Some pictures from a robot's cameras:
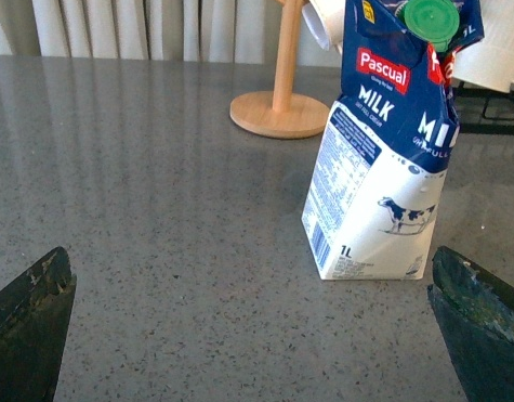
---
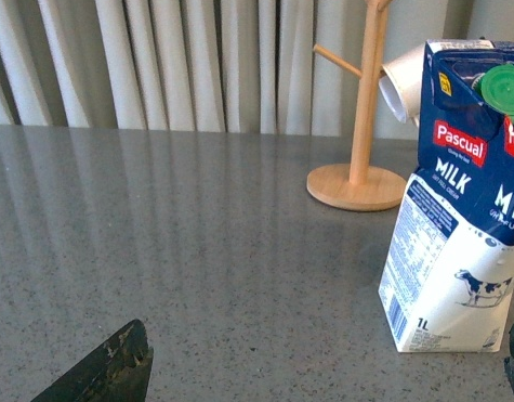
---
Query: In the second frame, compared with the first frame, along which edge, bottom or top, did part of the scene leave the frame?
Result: bottom
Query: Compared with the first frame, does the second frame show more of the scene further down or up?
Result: up
